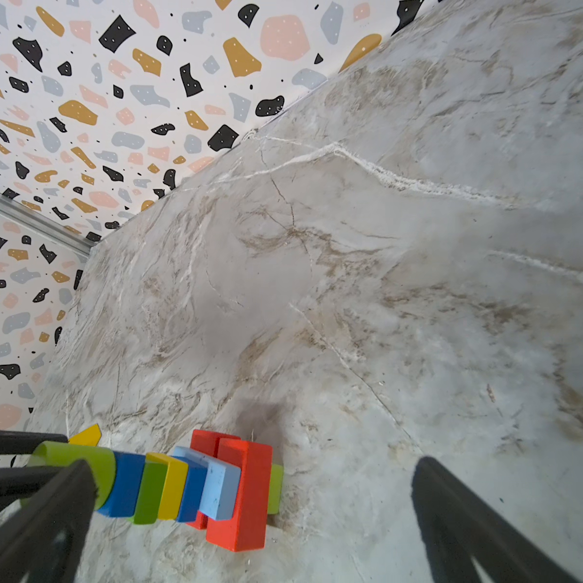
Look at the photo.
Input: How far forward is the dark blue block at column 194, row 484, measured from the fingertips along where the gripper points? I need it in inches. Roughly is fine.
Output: Approx. 3 in
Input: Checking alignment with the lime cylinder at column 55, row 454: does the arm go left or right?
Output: Left
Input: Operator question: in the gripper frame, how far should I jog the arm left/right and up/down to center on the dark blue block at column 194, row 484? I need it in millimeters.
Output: 37 mm to the left, then 115 mm down
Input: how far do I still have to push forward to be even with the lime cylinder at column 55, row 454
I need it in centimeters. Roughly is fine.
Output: Approx. 6 cm
